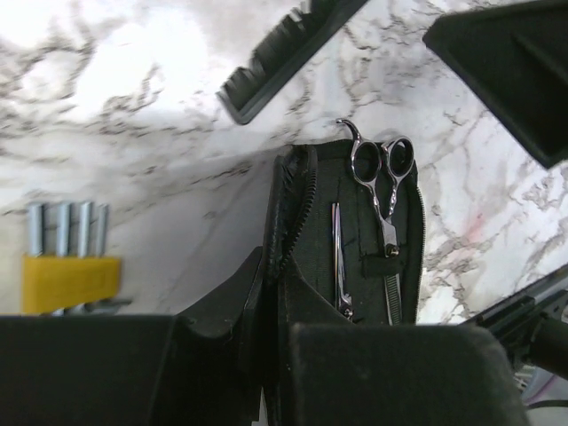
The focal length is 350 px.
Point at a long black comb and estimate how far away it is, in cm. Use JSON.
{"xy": [300, 35], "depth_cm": 17.6}
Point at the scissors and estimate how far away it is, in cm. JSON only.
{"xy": [397, 173], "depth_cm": 22.6}
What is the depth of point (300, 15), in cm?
17.4
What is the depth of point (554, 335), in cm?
40.0
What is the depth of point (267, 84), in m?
0.172
